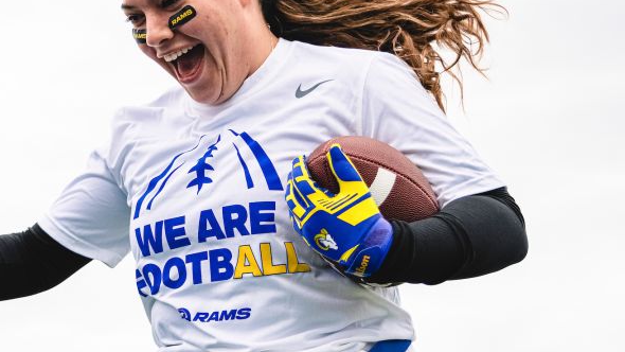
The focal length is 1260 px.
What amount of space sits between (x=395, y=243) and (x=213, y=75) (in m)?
0.75

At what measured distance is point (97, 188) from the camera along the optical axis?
11.7 ft

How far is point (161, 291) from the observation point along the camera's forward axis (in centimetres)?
309

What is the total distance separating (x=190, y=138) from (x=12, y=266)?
701 millimetres

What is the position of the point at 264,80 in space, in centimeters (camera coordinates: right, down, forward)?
(-12, -25, 325)

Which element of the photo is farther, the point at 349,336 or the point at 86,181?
the point at 86,181

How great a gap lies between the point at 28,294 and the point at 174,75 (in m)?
0.83

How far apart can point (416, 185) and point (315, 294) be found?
35cm

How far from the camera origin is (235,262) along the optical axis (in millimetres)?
2952

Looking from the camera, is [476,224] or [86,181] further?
[86,181]

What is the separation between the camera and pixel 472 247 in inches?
113

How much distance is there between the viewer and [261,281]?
9.64ft

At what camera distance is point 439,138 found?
10.1 ft

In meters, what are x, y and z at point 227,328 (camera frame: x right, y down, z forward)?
(-0.20, 0.35, 2.93)

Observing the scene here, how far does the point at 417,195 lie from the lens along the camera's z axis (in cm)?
298

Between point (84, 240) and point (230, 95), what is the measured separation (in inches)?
26.1

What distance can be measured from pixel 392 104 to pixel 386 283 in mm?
510

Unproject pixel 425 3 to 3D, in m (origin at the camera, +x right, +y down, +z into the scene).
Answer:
(0.32, -0.50, 3.72)

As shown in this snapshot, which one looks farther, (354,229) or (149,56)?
(149,56)

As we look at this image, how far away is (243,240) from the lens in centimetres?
295

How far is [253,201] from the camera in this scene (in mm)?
2962
